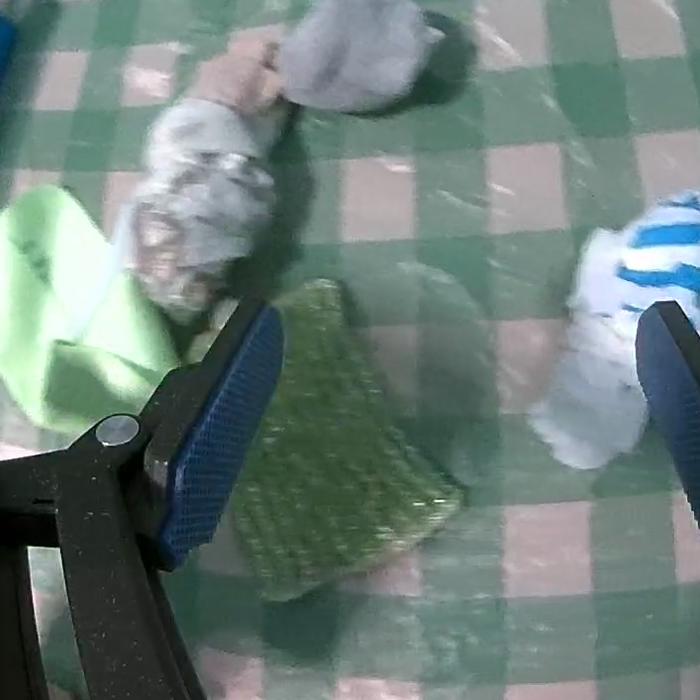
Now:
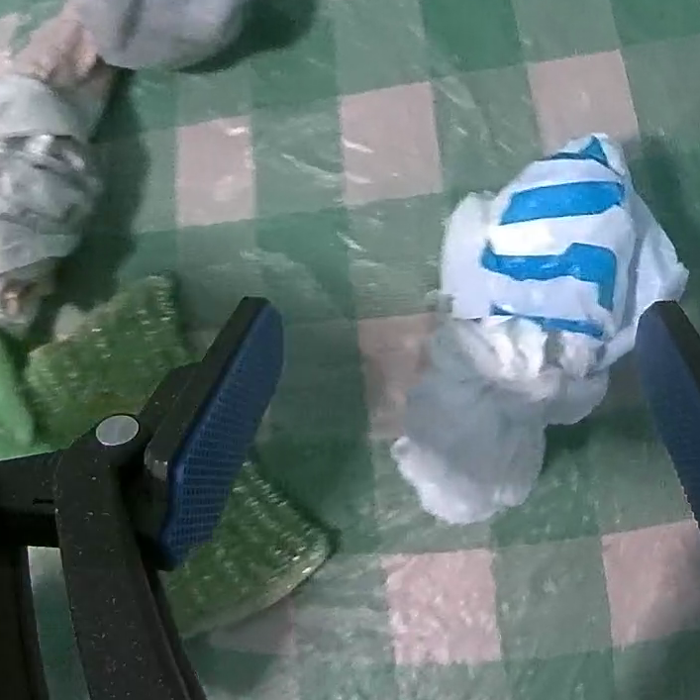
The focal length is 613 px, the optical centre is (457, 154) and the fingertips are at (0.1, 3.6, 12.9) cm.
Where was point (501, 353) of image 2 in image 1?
[627, 340]
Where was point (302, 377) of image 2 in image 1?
[447, 364]
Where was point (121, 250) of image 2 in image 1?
[287, 257]
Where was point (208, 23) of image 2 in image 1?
[394, 80]
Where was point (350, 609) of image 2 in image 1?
[470, 553]
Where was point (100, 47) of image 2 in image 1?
[288, 86]
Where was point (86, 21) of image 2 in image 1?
[286, 65]
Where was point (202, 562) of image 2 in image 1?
[349, 514]
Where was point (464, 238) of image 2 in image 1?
[601, 256]
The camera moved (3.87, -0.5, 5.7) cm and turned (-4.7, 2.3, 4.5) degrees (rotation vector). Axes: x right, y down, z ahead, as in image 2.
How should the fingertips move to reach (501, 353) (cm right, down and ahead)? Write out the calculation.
Match in image 1: (627, 340)
Lens distortion: too large to triangulate
Estimated depth ≈ 12.4 cm
Right of the camera ≈ 0.9 cm
Down from the camera ≈ 4.2 cm
From the fingertips = (right, down, depth) - fingertips = (0.9, 4.2, 12.4) - (0.1, 3.6, 12.9) = (0.8, 0.6, -0.5) cm
Between the fingers? yes
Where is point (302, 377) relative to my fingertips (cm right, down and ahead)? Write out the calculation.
Match in image 1: (447, 364)
Lens distortion: too large to triangulate
Estimated depth ≈ 16.7 cm
Right of the camera ≈ -4.5 cm
Down from the camera ≈ 6.5 cm
From the fingertips = (right, down, depth) - fingertips = (-4.5, 6.5, 16.7) - (0.1, 3.6, 12.9) = (-4.6, 2.9, 3.8) cm
Between the fingers? no
